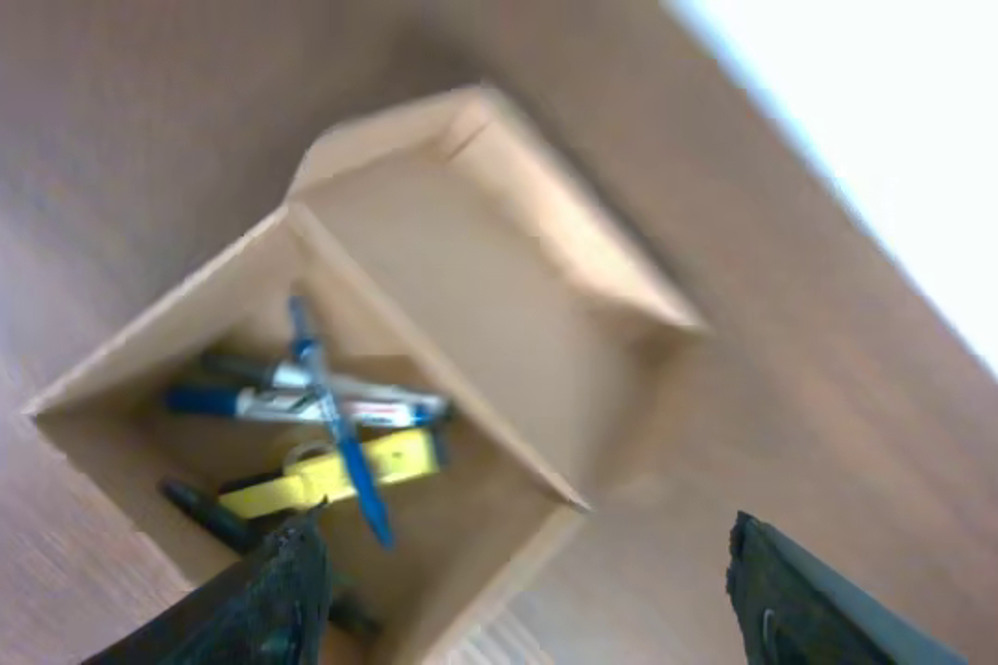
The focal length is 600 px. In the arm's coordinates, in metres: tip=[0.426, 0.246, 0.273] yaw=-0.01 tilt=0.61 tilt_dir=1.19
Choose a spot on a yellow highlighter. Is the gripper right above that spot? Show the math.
Yellow highlighter: pixel (311, 483)
Going straight down, the gripper lands at: (426, 450)
Offset right in the picture ~ -0.060 m
Offset up in the picture ~ -0.018 m
Picture right, in the arm's axes = (cos(yaw), sin(yaw)) = (cos(-0.01), sin(-0.01)) = (1.000, -0.010)
Picture up, in the arm's axes = (-sin(yaw), cos(yaw)) = (0.010, 1.000)
Move = offset right * picture right + offset up * picture up = -0.060 * (1.000, -0.010) + (-0.018) * (0.010, 1.000) = (-0.060, -0.017) m
New position = tip + move = (0.426, 0.246) + (-0.060, -0.017) = (0.366, 0.229) m
Distance to move = sqrt((-0.060)**2 + (-0.017)**2) = 0.062 m
Lined up (within 0.02 m)? 0.062 >= 0.02, so no
